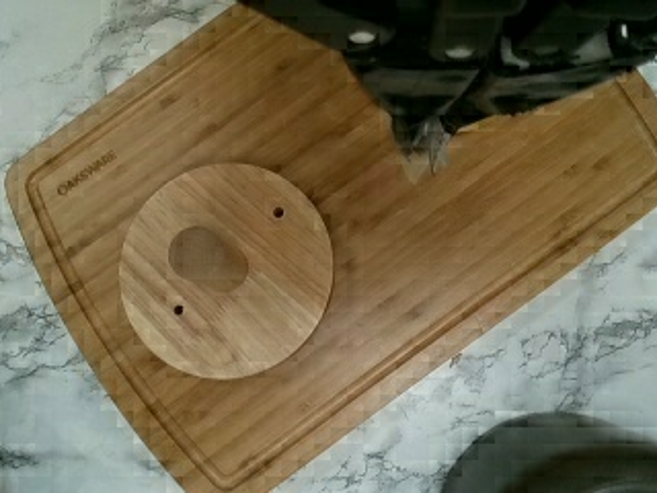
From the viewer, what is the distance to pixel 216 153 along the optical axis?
1.471 feet

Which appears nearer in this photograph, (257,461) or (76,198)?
(257,461)

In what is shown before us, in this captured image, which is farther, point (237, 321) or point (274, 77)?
point (274, 77)

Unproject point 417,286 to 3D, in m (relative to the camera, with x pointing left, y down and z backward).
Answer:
(-0.059, 0.027, -0.423)

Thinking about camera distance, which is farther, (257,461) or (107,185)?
(107,185)

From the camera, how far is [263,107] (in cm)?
45.2

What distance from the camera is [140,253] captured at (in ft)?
1.37

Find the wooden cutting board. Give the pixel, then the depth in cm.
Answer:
(506, 237), 42.4 cm

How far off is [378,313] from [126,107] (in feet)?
0.78

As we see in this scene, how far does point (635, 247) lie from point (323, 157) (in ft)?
0.72

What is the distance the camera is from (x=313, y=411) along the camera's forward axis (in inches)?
16.56

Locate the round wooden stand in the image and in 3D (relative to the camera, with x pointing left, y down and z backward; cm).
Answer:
(224, 272), at (5.9, 1.5, -35.9)

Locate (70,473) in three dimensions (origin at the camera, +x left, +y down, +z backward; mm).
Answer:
(178, 157, -437)

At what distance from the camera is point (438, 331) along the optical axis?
42.1cm

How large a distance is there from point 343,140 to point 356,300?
0.11 meters

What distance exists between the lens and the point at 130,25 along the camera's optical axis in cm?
49.2

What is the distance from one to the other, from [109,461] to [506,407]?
0.889 ft

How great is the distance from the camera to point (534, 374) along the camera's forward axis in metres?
0.42

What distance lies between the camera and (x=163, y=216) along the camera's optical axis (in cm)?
41.9
